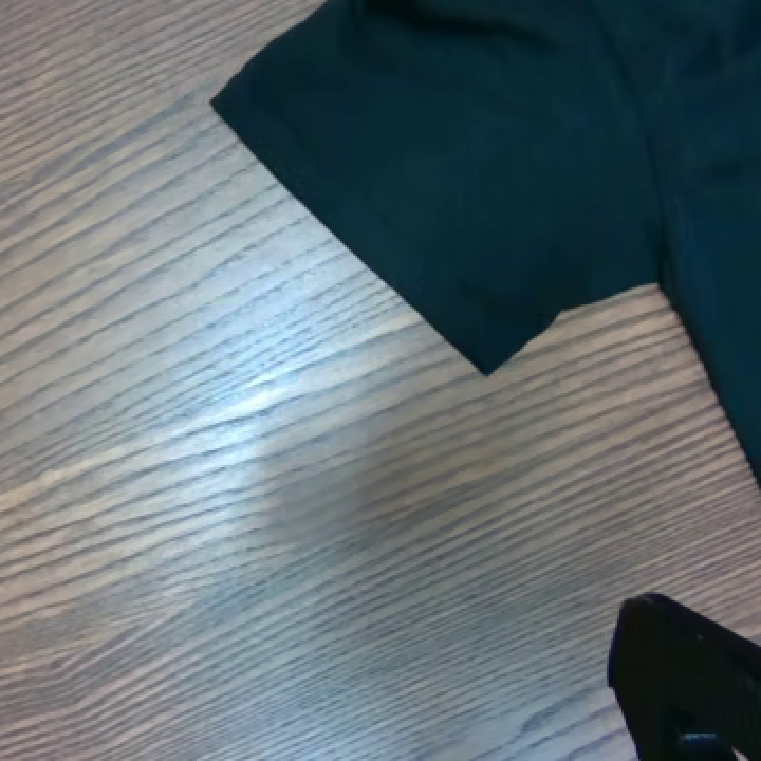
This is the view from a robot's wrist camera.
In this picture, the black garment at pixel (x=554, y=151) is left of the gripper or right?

Right, judging by the image.

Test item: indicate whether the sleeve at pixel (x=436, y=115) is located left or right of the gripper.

Going by the photo, right.

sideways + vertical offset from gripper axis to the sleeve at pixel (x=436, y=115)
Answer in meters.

The gripper should go 0.06 meters right and 0.05 meters up.

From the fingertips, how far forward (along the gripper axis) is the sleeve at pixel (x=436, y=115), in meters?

0.22 meters along the approach axis.

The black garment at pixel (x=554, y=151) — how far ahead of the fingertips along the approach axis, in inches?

Approx. 8 inches.

